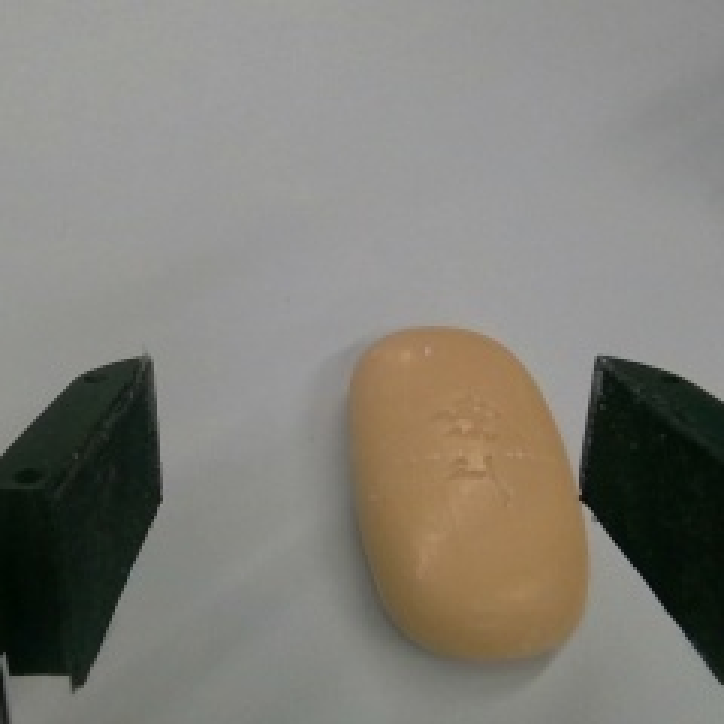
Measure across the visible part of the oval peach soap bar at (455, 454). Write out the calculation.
Actual span ≈ 8.8 cm
Opposite edges: (427, 327), (501, 660)
Span in pixels = √((501 − 427)² + (660 − 327)²) = 341 px
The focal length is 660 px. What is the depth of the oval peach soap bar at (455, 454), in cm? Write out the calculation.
Depth = focal length × actual span ÷ span in pixels = 660 × 8.8 ÷ 341 = 17.0 cm
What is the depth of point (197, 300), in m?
0.214
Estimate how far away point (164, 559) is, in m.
0.165
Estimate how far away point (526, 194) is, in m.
0.263
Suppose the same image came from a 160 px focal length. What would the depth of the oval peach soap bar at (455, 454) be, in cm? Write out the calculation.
Depth = focal length × actual span ÷ span in pixels = 160 × 8.8 ÷ 341 = 4.1 cm
